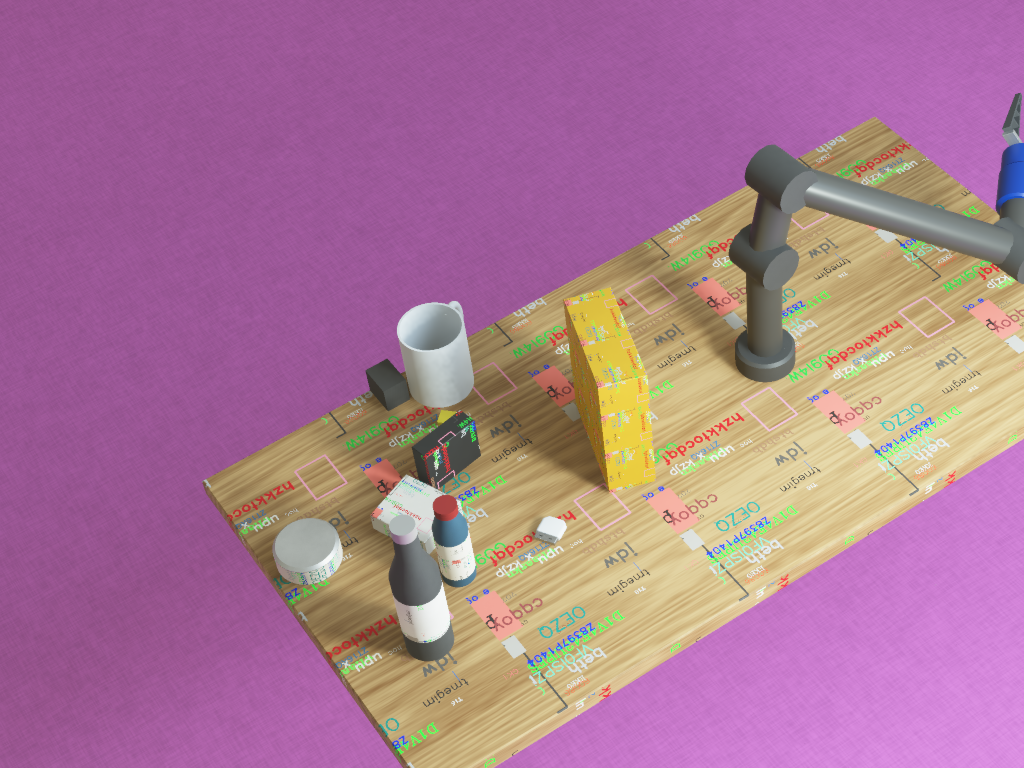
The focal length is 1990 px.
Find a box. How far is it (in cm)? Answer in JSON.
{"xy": [446, 450], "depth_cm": 254.5}
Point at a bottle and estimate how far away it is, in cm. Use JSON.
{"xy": [452, 542], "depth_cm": 240.3}
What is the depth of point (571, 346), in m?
2.537
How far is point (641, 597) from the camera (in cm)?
243.2
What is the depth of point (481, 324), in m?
3.891
